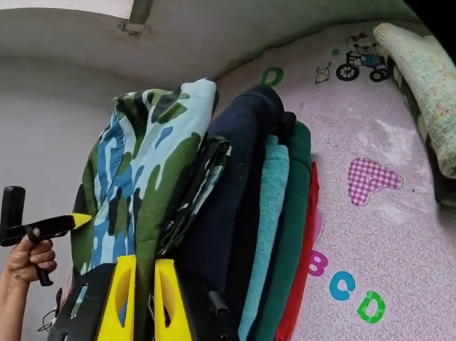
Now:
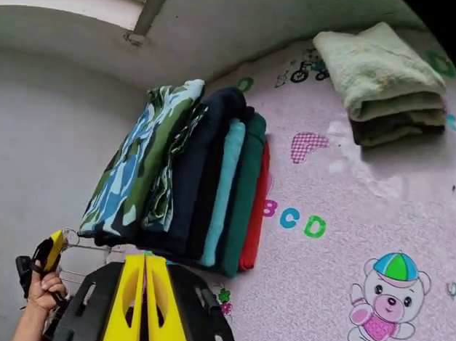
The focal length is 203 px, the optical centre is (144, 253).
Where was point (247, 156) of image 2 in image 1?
[295, 196]
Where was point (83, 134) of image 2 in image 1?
[88, 142]
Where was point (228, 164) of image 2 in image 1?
[271, 220]
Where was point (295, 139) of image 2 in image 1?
[353, 167]
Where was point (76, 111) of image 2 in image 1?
[77, 117]
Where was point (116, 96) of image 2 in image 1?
[120, 96]
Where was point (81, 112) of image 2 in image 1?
[83, 117]
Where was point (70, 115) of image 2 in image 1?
[72, 122]
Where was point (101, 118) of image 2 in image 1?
[107, 122]
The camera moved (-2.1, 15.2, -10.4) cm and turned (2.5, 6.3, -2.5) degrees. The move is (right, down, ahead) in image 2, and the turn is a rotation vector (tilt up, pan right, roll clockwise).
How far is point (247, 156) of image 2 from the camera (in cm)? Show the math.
Same point in image 1: (295, 196)
Lens distortion: too large to triangulate
Depth by eye ≈ 39.7 cm
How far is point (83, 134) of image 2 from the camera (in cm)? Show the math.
Same point in image 1: (88, 142)
Lens distortion: too large to triangulate
Depth by eye ≈ 119.4 cm
